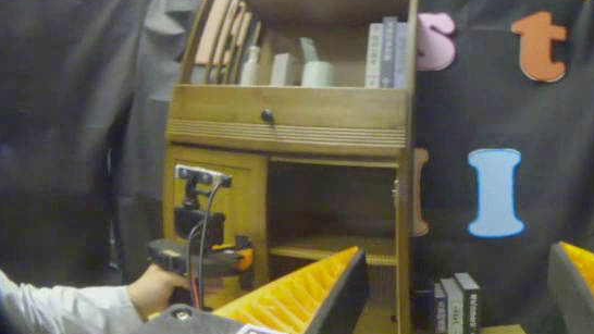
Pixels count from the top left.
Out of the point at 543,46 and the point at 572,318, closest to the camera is the point at 572,318.
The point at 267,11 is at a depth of 1.140 m.
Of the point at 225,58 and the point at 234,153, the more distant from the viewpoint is the point at 225,58.
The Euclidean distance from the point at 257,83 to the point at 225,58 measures 0.149 m.
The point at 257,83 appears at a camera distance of 1.182 m.
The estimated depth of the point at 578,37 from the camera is 0.838 m.
